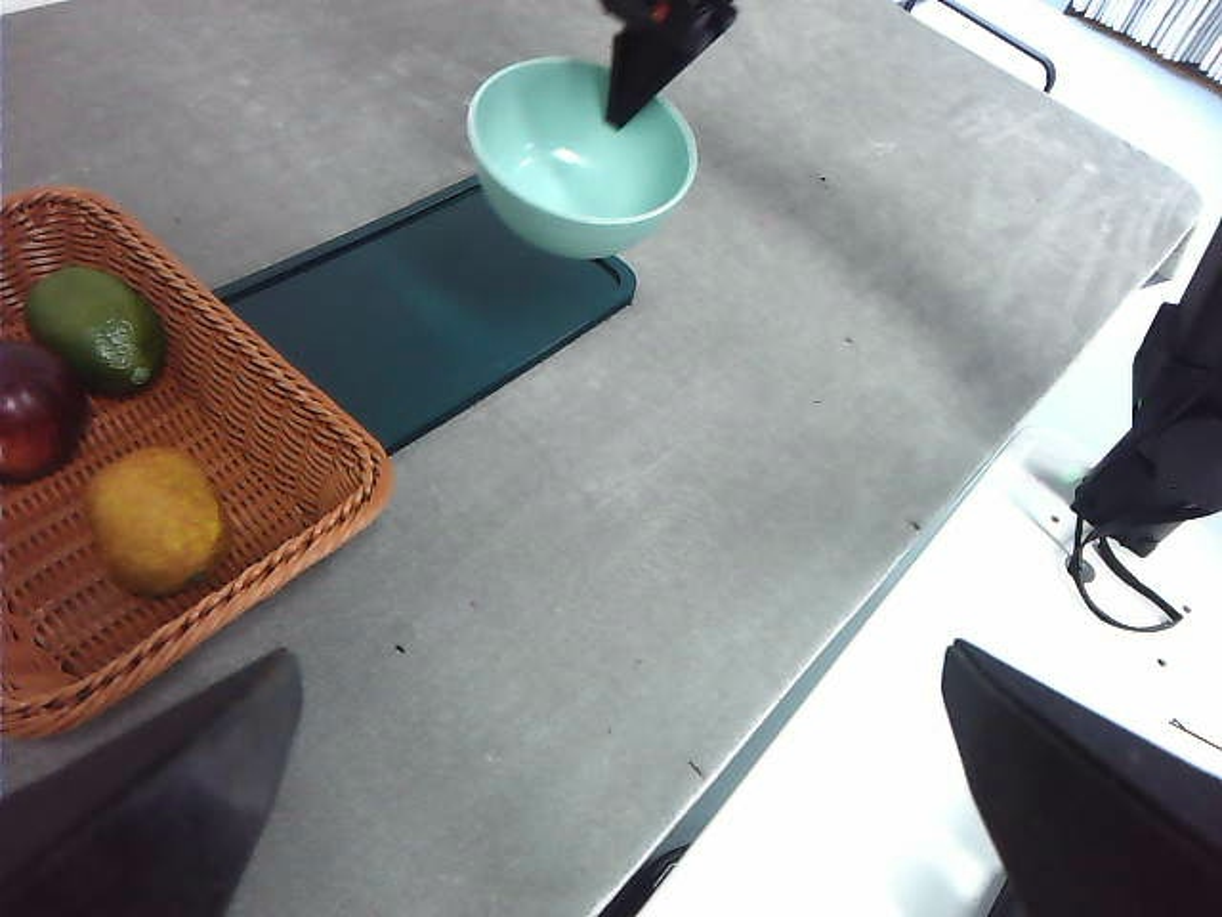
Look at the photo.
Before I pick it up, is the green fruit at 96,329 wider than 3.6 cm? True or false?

True

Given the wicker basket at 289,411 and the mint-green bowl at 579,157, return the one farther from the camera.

The mint-green bowl

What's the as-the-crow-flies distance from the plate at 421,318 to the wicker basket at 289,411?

Approximately 15 cm

